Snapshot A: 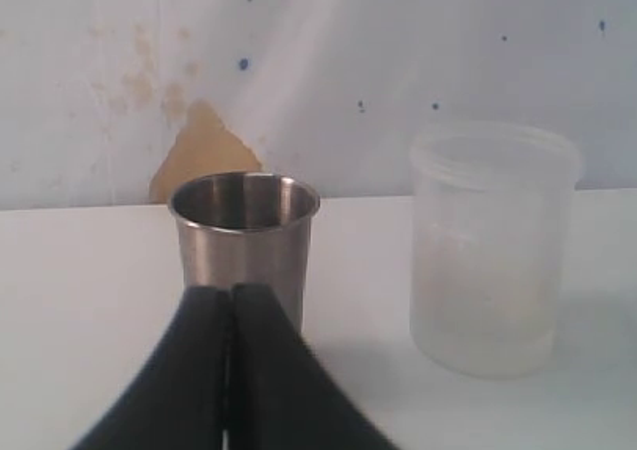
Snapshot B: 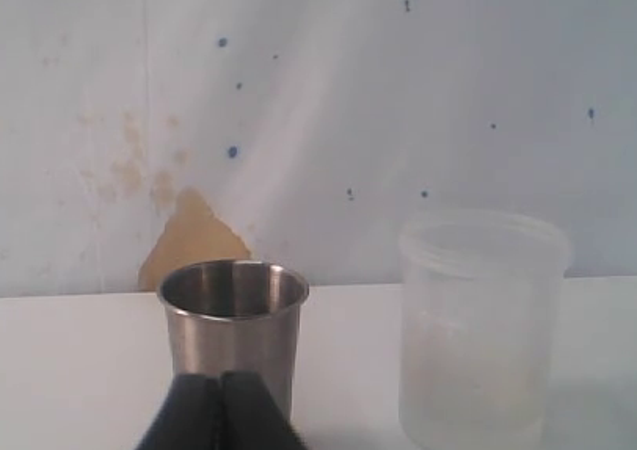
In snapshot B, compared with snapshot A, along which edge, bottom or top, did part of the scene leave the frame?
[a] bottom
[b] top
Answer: [a]
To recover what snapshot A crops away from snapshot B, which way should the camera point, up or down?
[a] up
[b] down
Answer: [a]
